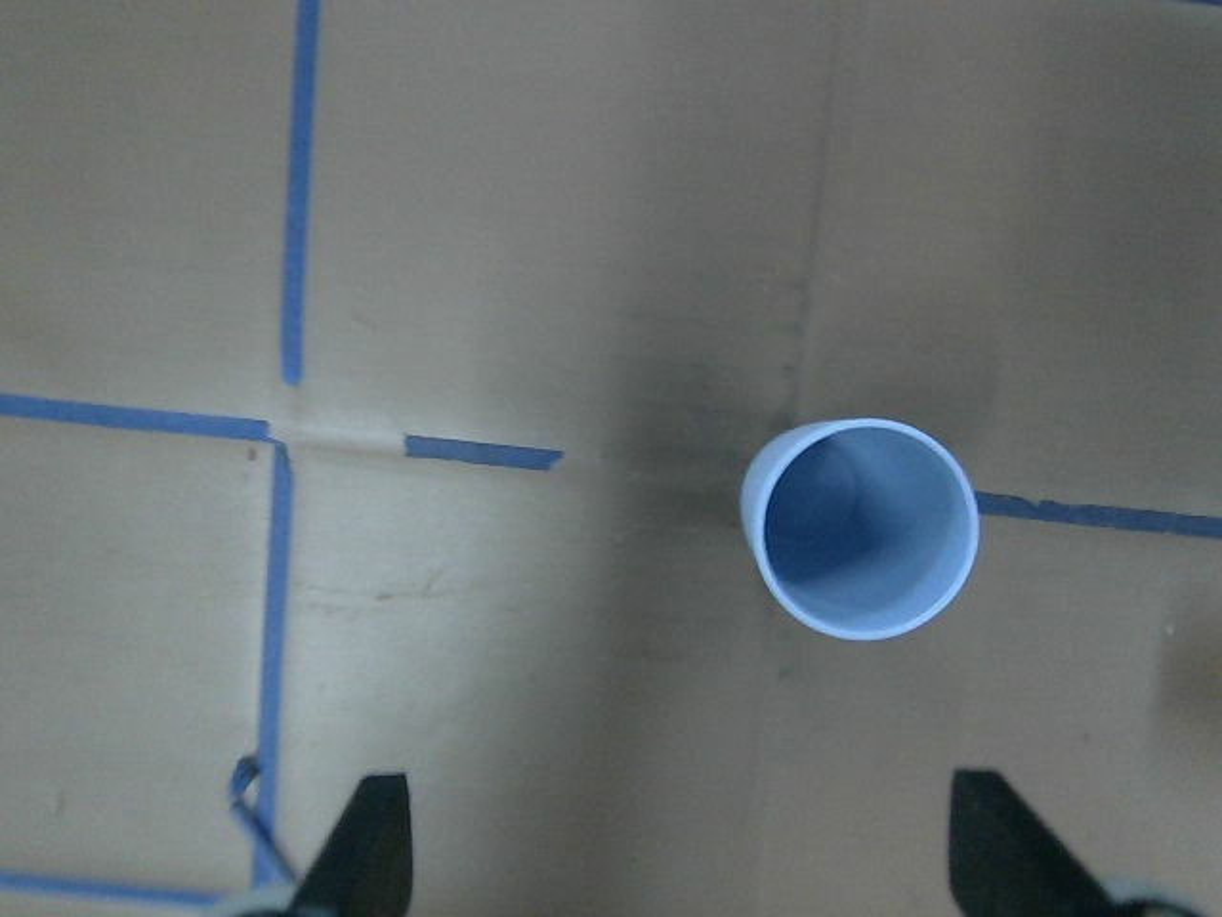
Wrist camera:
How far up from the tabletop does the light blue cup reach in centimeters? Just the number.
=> 11
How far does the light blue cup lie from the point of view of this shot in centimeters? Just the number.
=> 40
